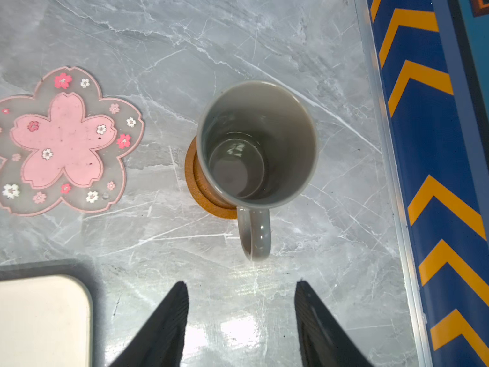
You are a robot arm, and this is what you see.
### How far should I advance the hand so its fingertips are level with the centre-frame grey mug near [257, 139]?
0.165 metres

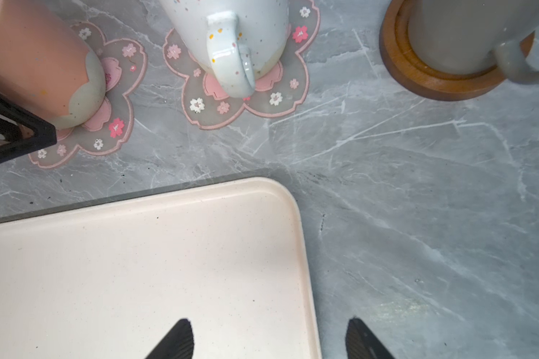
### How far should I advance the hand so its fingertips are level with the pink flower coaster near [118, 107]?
0.194 metres

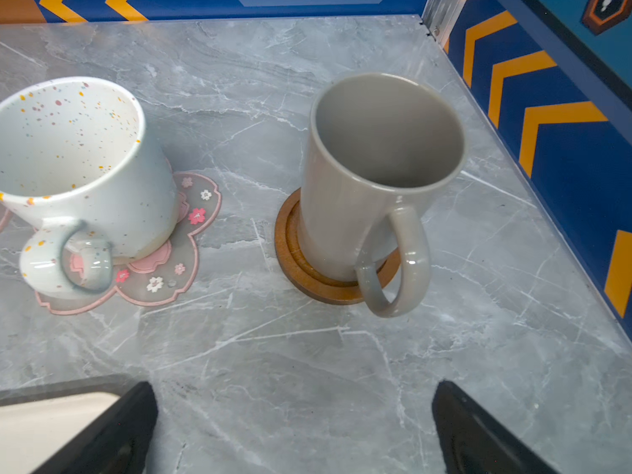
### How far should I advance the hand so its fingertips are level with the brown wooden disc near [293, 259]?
0.133 metres

